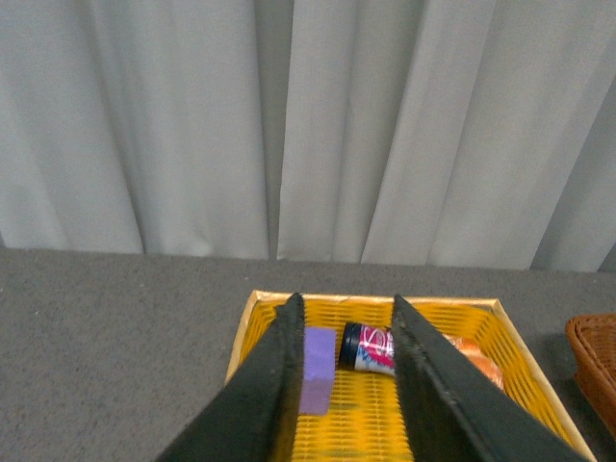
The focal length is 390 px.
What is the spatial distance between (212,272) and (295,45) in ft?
1.031

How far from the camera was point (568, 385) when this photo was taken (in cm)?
42.5

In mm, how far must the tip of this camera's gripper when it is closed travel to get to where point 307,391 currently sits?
272

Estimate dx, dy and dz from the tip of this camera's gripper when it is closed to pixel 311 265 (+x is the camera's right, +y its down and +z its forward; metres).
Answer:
(-0.005, 0.023, 0.466)

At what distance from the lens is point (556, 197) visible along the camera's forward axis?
526 mm

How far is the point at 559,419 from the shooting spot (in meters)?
0.326

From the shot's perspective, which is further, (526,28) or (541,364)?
(541,364)

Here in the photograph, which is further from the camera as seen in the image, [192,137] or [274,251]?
[274,251]

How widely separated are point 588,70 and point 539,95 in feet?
0.171

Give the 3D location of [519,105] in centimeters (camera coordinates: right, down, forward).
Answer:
(24.9, -15.5, 44.7)

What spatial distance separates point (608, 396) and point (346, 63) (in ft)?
1.346

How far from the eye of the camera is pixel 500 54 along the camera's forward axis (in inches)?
16.43

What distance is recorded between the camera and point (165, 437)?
350 millimetres

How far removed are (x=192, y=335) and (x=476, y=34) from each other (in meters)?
0.452

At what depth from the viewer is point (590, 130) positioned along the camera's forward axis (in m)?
0.490

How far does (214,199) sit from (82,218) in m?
0.188

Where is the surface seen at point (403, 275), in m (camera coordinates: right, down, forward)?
(0.142, 0.057, 0.565)

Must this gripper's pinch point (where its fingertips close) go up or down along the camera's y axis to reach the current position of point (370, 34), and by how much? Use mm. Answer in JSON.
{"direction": "up", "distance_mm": 233}

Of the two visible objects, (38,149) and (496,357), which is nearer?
(496,357)

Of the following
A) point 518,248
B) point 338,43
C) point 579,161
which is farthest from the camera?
point 518,248

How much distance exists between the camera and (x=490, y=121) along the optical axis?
46.0 centimetres

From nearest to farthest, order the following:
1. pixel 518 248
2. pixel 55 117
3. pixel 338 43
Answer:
pixel 338 43
pixel 55 117
pixel 518 248

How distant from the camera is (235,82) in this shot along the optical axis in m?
0.419

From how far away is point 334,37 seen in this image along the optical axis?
0.389m

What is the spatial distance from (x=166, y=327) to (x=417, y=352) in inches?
16.94

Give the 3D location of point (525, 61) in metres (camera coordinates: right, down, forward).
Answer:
(0.240, -0.194, 0.419)

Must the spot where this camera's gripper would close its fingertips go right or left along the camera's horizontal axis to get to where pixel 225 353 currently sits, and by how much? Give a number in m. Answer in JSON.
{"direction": "left", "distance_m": 0.102}
